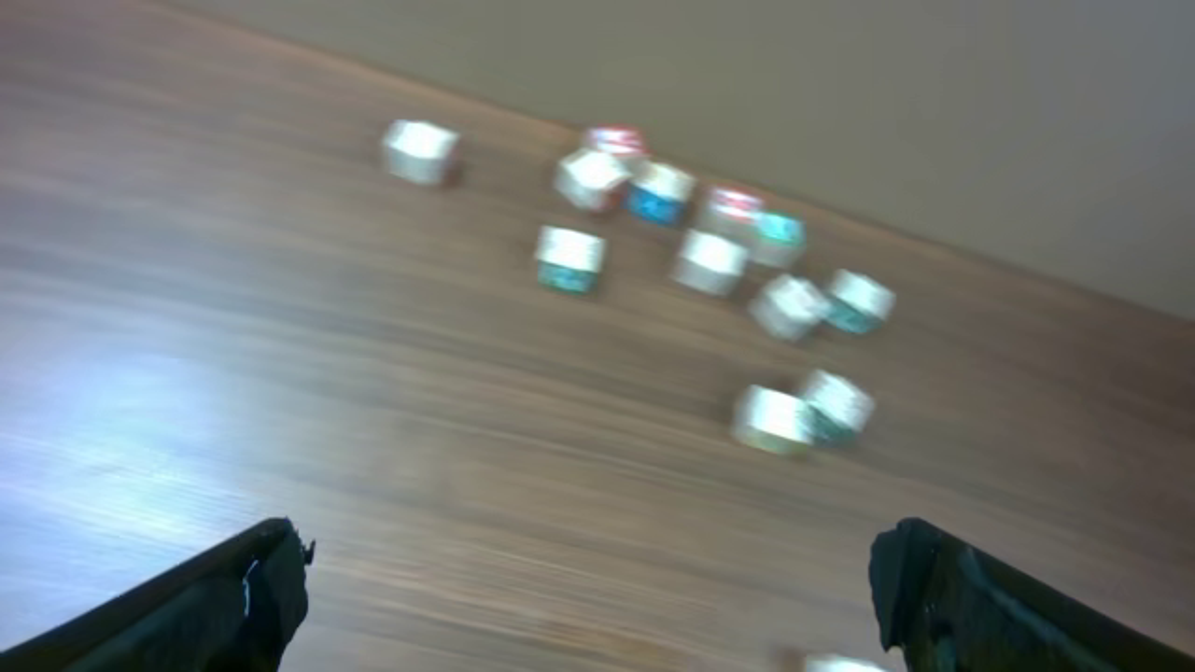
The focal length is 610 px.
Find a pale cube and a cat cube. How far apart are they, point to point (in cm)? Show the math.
Pale cube: at (790, 307), depth ≈ 43.7 cm
Cat cube: at (861, 297), depth ≈ 45.5 cm
Difference across the image ≈ 6.0 cm
Depth difference = 45.5 - 43.7 = 1.8 cm
Straight-line distance = √(difference across the image² + depth difference²) = √(6.0² + 1.8²) = 6.3 cm
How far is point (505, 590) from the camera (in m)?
0.331
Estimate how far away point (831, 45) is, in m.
0.422
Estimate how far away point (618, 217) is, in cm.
47.9
